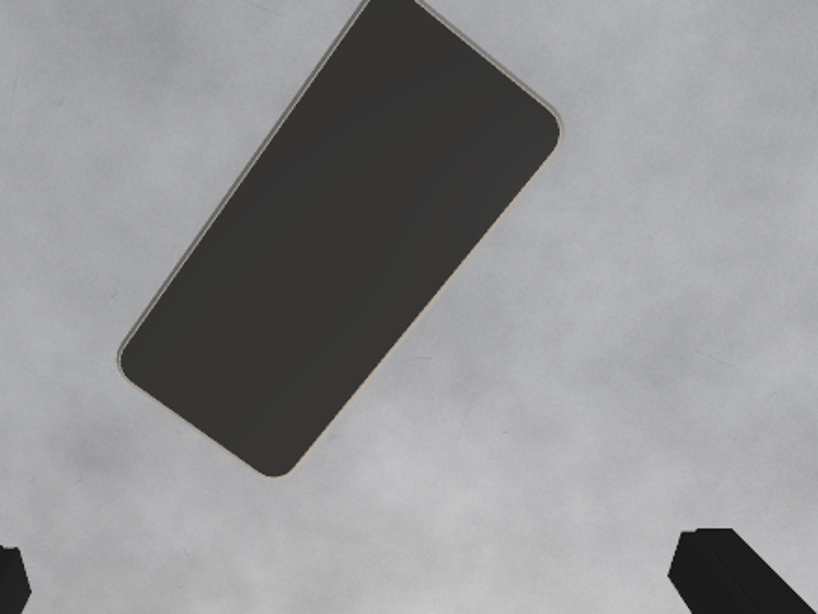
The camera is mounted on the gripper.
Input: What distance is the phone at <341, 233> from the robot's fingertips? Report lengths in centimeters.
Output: approx. 11.3 cm
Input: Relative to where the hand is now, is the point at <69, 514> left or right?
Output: left
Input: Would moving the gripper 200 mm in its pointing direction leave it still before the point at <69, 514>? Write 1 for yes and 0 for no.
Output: 0
